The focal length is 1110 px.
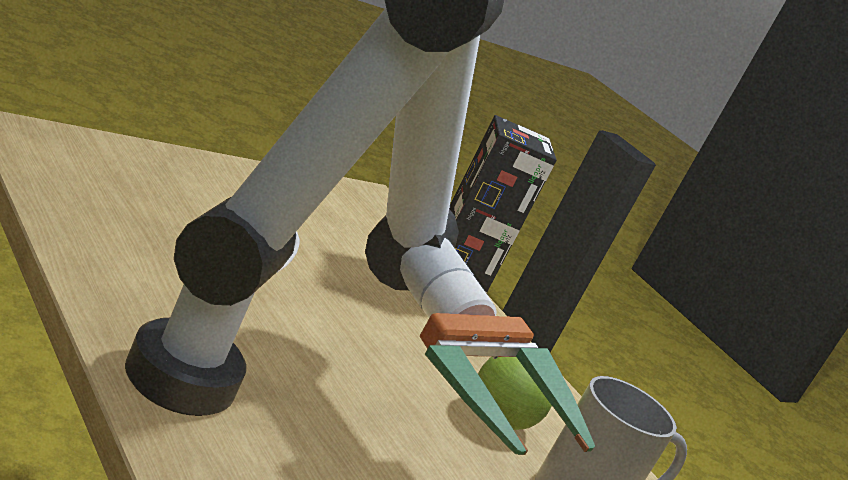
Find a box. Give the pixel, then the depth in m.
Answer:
[499, 195], 1.193 m

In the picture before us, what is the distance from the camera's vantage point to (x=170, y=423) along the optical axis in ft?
2.756

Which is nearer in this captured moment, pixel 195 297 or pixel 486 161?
pixel 195 297

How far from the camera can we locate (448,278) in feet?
3.064

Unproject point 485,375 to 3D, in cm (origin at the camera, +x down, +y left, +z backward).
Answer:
(12.7, -5.7, -104.0)

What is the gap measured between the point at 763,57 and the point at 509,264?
108.4 centimetres

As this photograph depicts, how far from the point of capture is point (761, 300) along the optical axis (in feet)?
11.515

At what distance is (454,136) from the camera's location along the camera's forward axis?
853 mm

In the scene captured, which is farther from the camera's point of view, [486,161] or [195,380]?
[486,161]

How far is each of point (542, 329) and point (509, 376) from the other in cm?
142.5

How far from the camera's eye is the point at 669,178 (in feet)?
18.005

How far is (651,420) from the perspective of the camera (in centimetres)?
99.7

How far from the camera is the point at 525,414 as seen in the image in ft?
3.368

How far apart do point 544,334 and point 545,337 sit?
11 millimetres

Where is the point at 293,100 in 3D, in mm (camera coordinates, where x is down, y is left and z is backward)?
(-496, 464, -3961)

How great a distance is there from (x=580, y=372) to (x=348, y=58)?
2.289 metres

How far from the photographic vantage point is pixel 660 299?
3.785 m

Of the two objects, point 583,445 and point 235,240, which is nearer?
point 235,240
